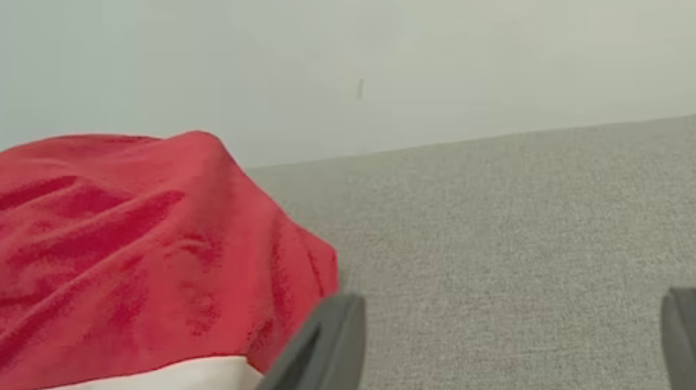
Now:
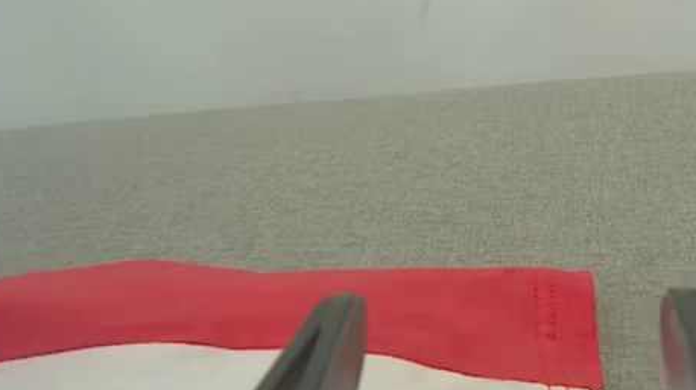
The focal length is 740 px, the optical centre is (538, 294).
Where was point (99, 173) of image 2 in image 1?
hidden
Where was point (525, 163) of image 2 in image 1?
[448, 194]
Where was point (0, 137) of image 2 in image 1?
out of view
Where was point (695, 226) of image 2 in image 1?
[585, 229]
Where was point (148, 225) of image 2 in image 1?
hidden
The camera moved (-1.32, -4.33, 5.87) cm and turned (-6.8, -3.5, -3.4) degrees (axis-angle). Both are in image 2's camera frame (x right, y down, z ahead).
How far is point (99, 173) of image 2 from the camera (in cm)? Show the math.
Same point in image 1: hidden, so can't triangulate
Depth ~ 36.1 cm
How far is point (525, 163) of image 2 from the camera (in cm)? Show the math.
Same point in image 1: (448, 194)
Lens distortion: small
With the camera's turn undone = (448, 194) rotated by (6.8, 3.5, 3.4) degrees = (501, 100)
Shift in y = 100 - 163 = -63 px
Pixels from centre = 100 - 294 = -194 px
Depth = (focal length * move down - pixels from centre * move ahead) / shift = (740 * (-4.33) - (-194) * 5.87) / (-63) = (-3204.2 - (-1138.78)) / (-63) = -2065.42 / (-63) = 32.8 cm
